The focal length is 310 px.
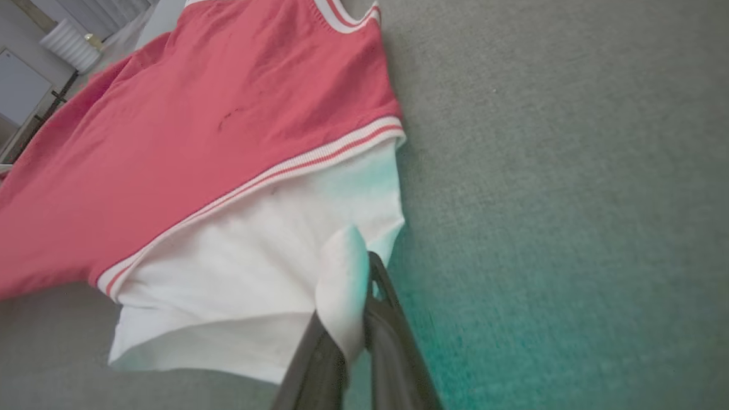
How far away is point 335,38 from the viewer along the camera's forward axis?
199 millimetres

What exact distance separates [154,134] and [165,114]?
1.9 cm

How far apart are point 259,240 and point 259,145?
0.190 feet

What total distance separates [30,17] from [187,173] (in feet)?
12.684

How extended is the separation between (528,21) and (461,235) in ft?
0.371

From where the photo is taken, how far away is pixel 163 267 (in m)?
0.147

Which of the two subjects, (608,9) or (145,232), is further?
(145,232)

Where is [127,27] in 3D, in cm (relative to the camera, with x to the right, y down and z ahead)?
(-235.0, -176.8, 310.0)

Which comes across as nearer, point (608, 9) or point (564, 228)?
point (564, 228)

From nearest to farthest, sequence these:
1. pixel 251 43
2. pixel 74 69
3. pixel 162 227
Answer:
pixel 162 227 < pixel 251 43 < pixel 74 69

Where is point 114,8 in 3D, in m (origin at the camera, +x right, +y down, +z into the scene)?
(-2.546, -2.015, 3.177)

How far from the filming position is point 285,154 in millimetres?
158

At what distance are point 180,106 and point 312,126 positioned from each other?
13.5 cm

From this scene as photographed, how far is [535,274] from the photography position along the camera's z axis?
105 mm

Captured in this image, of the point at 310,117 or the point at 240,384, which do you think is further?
the point at 310,117

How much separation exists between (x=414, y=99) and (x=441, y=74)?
0.70 inches

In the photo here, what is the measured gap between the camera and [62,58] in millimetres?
2735

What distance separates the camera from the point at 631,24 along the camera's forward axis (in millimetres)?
135

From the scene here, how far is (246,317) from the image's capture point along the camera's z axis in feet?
0.401

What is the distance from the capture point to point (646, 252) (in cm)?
9.6

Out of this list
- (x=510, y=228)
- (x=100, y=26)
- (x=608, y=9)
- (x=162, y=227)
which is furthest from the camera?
(x=100, y=26)

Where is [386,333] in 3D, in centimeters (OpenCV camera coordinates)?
(0.5, 3.0, 7.0)

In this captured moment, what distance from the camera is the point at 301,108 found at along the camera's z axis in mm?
169
